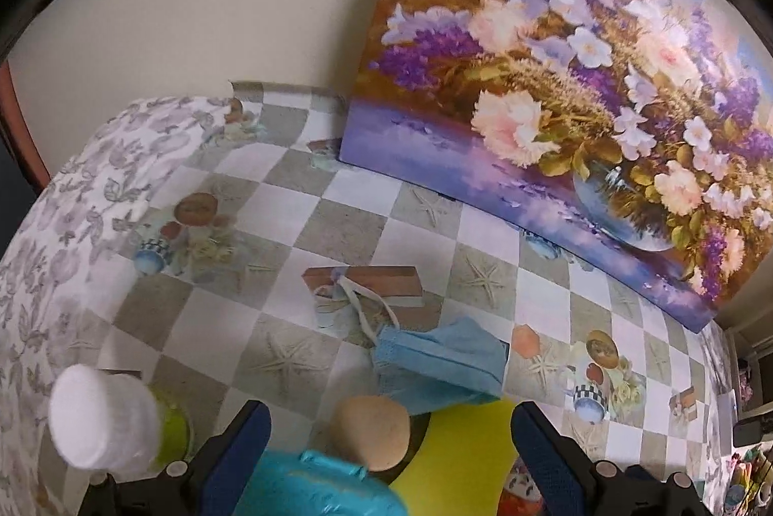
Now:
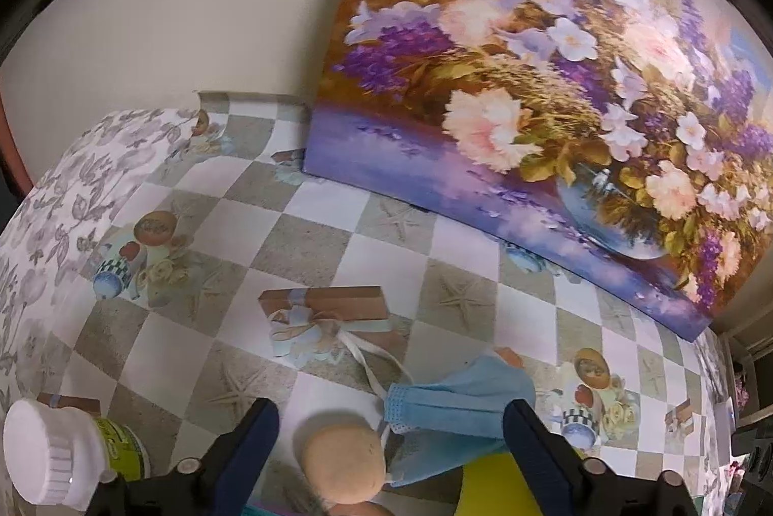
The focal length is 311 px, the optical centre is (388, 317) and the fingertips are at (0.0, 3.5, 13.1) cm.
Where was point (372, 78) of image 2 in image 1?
[407, 76]
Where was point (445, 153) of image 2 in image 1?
[473, 148]
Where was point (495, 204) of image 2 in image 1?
[516, 195]
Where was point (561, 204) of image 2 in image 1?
[576, 197]
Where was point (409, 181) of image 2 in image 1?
[439, 172]
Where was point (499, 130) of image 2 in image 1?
[522, 128]
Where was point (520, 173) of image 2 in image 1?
[540, 168]
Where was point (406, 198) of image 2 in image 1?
[435, 187]
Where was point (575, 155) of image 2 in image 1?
[590, 153]
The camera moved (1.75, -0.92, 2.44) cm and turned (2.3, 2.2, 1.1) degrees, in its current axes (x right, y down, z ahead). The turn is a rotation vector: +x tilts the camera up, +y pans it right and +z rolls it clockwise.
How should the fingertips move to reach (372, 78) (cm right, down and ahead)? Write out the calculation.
Match in image 1: (407, 76)
Lens distortion: too large to triangulate
Depth ≈ 20.0 cm
Right of the camera ≈ -1.3 cm
Down from the camera ≈ -19.7 cm
Offset = (right, down, depth) - fingertips = (-1.3, -19.7, 20.0) - (0.0, 3.5, 13.1) = (-1.3, -23.2, 6.9) cm
Between the fingers? no
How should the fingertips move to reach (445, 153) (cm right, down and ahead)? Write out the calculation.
Match in image 1: (473, 148)
Lens distortion: too large to triangulate
Depth ≈ 23.9 cm
Right of the camera ≈ 5.0 cm
Down from the camera ≈ -14.2 cm
Offset = (right, down, depth) - fingertips = (5.0, -14.2, 23.9) - (0.0, 3.5, 13.1) = (5.0, -17.7, 10.8) cm
Between the fingers? no
